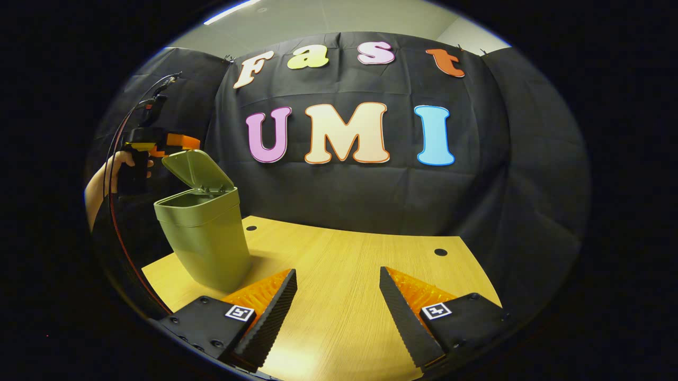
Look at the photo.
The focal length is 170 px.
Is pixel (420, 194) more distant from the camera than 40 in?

nope

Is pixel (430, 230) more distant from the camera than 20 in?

yep

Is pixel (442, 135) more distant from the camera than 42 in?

nope

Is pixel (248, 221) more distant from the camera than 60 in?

nope

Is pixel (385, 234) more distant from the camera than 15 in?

yep

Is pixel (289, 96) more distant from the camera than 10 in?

yep

